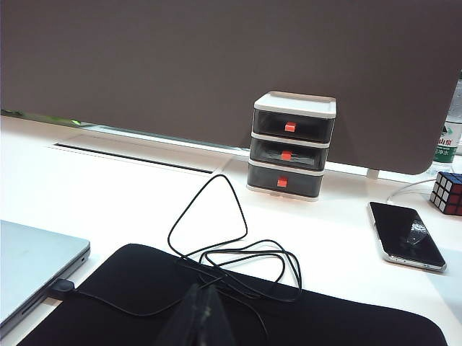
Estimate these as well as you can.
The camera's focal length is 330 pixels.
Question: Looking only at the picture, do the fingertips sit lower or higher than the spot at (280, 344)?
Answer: higher

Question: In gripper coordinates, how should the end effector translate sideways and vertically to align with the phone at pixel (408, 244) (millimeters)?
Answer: right: 239 millimeters; down: 239 millimeters

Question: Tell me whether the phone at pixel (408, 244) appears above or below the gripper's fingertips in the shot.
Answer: above

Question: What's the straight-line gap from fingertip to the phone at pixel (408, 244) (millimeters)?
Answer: 436 millimeters

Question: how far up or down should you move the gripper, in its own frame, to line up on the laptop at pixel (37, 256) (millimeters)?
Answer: down: 179 millimeters

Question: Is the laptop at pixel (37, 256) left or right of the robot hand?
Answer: left

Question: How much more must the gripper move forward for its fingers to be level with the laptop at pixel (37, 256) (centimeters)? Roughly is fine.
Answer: 19 centimeters

